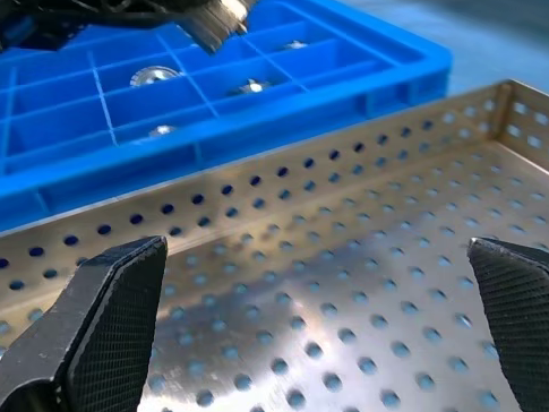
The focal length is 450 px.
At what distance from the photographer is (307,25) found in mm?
355

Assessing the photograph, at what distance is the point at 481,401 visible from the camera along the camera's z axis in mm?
152

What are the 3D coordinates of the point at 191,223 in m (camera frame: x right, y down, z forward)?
(-0.040, 0.009, 0.217)

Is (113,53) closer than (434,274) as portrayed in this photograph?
No

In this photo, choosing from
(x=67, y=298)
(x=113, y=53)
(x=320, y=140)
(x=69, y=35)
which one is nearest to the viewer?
(x=67, y=298)

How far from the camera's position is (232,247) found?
0.721ft

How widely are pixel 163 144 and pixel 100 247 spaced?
57 mm

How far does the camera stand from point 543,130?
243 millimetres

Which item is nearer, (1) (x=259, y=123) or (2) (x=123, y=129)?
(1) (x=259, y=123)

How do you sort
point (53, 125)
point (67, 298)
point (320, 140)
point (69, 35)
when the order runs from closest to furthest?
point (67, 298), point (69, 35), point (320, 140), point (53, 125)

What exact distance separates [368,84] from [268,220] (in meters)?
0.09

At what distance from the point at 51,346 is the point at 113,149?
142 mm

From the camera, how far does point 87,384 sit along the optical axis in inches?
2.43

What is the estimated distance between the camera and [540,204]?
228 millimetres

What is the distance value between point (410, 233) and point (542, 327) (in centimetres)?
14.4

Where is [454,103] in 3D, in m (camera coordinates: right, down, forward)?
(0.099, -0.056, 0.245)

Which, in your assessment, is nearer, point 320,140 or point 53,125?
point 320,140

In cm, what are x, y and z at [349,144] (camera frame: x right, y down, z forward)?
(3.8, -3.1, 22.9)

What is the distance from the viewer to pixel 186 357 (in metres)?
0.17

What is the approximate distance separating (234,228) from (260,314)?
5.5cm

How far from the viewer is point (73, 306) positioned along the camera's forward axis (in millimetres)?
68

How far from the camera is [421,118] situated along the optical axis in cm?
24.1

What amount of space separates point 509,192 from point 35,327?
0.24 meters
